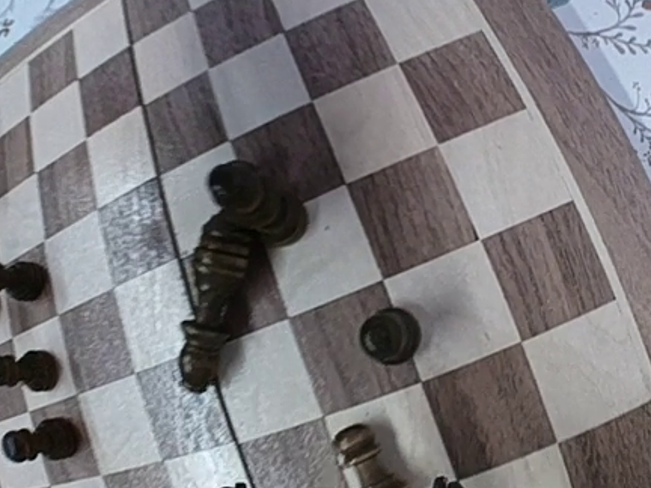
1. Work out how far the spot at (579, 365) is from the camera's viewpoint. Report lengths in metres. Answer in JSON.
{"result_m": 0.126}
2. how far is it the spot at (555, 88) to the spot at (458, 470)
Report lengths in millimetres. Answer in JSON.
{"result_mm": 115}
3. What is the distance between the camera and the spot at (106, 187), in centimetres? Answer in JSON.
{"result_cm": 17.6}
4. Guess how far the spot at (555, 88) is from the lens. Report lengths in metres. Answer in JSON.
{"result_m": 0.140}
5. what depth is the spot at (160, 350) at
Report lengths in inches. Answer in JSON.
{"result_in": 6.3}
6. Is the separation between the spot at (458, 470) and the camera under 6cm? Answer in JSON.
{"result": false}
